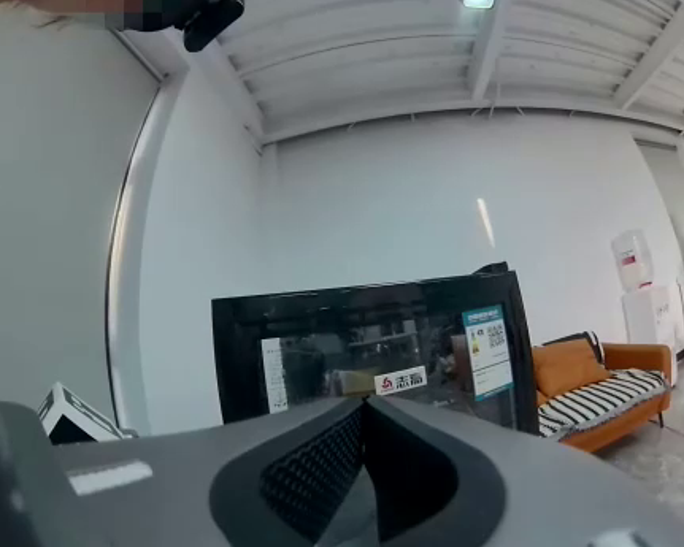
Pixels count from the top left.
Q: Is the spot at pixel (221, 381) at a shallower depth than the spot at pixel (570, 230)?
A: yes
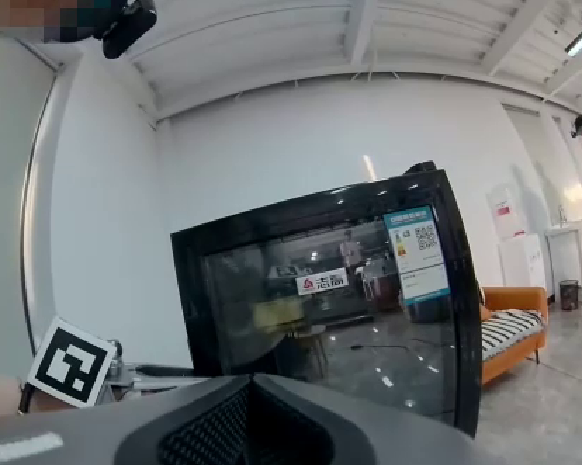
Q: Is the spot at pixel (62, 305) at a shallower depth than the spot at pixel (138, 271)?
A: yes
